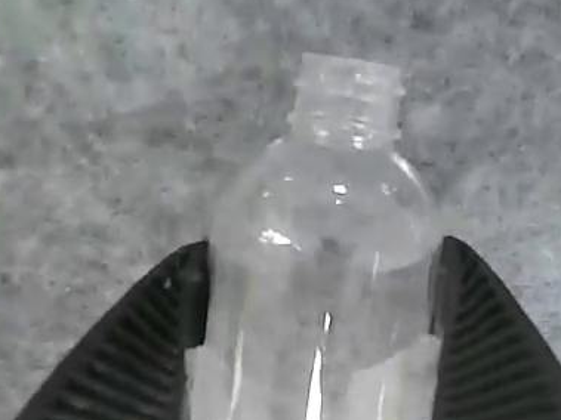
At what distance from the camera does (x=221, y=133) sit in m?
0.138

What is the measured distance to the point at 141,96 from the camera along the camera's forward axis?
13.5 cm

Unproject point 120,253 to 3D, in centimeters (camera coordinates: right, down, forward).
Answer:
(-3.3, 0.9, 14.5)

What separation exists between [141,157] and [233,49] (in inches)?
1.13

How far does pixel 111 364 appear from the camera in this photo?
0.100 metres

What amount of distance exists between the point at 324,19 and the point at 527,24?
0.043 metres

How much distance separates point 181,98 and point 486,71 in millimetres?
64

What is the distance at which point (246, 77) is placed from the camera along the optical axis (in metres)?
0.134

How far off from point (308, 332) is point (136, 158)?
50mm

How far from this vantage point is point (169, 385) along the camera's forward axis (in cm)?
10.2

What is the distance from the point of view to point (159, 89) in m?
0.134

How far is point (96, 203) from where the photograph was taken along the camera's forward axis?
0.141 m

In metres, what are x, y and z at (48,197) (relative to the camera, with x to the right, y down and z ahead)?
(-0.046, -0.003, 0.140)

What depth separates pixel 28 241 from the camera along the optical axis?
5.62 inches

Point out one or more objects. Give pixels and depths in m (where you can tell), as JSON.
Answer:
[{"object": "clear bottle", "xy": [324, 231]}, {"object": "uncapped bottle", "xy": [338, 173], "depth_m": 0.132}]
